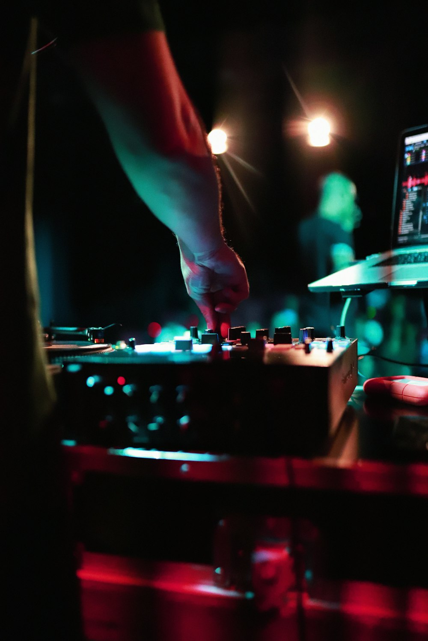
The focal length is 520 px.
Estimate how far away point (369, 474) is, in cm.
73.0
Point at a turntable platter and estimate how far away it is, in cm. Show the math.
Location: (75, 347)
Endpoints: (44, 347), (112, 347)
Size in pixels = 112 - 44 = 68 px
True size ≈ 13.8 cm
Depth = focal length × true size / size in pixels = 520 × 13.8 / 68 = 105.5 cm
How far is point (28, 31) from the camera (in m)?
0.766
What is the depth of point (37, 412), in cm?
78.2
